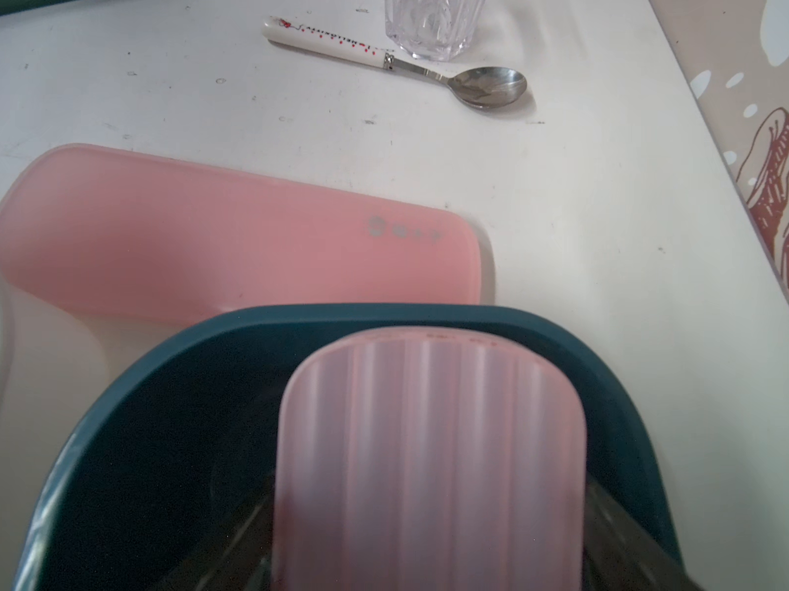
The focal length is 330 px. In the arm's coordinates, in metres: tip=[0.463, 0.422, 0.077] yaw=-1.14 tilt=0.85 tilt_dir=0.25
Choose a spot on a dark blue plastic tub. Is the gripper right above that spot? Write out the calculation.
Dark blue plastic tub: at (168, 450)
Spot straight below the gripper: (423, 481)
Gap right in the image ≈ -0.079 m
Gap up in the image ≈ 0.007 m
Image right, in the arm's axes = (cos(yaw), sin(yaw)) = (cos(-1.14), sin(-1.14)) = (0.418, -0.909)
Image up, in the arm's axes = (-sin(yaw), cos(yaw)) = (0.909, 0.418)
Move = gap right · image right + gap up · image up = -0.079 · (0.418, -0.909) + 0.007 · (0.909, 0.418) = (-0.027, 0.075) m
New position = tip + move = (0.463, 0.422) + (-0.027, 0.075) = (0.436, 0.497) m
Distance to move = √((-0.027)² + 0.075²) = 0.080 m
Lined up (within 0.02 m)? 0.080 ≥ 0.02, so no
